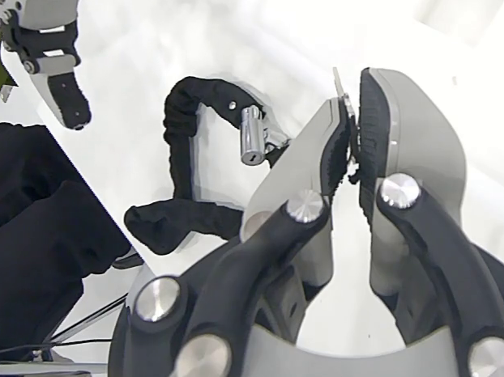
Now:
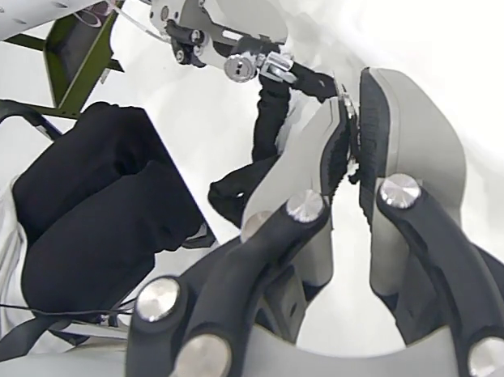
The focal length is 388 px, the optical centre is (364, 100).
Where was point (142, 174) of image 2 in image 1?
[56, 196]
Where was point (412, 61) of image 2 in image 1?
[312, 53]
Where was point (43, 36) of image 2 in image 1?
out of view
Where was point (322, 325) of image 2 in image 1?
hidden
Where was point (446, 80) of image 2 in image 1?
[346, 68]
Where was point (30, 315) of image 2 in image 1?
out of view
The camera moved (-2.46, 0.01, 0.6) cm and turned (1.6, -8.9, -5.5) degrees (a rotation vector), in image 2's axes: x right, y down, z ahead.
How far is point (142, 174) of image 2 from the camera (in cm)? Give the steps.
Match in image 1: (56, 196)
Lens distortion: too large to triangulate
Depth by eye ≈ 75.0 cm
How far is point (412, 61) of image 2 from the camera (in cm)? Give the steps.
Match in image 1: (312, 53)
Lens distortion: small
With the camera's turn undone = (312, 53) rotated by (-1.6, 8.9, 5.5) degrees = (377, 62)
Parallax in x = 377 - 412 = -35 px
Pixels from centre = 377 - 364 = 13 px
Depth = (focal length · move right - pixels from centre · move ahead) / parallax = (388 · (-2.46) - 13 · 0.6) / (-35) = (-954.48 - 7.8) / (-35) = -962.28 / (-35) = 27.5 cm
